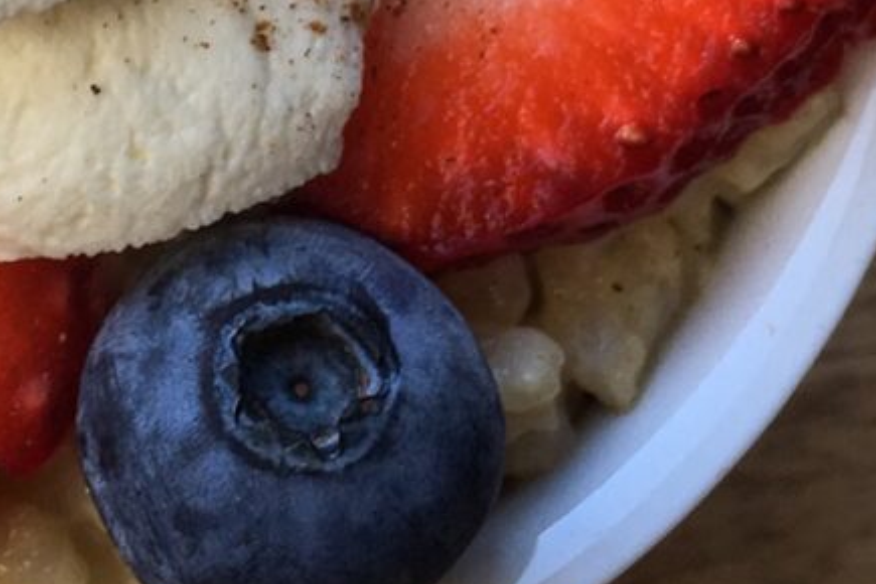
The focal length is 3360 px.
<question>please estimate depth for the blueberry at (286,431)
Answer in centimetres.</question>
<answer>13.2 cm.</answer>
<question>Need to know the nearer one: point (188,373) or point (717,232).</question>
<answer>Point (188,373).</answer>
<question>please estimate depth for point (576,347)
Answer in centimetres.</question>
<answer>14.9 cm.</answer>
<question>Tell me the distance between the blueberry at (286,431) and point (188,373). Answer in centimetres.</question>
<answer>0.5 cm.</answer>
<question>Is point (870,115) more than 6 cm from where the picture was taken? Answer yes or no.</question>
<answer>Yes.</answer>
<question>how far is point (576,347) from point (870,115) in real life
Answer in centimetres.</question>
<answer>1.7 cm.</answer>
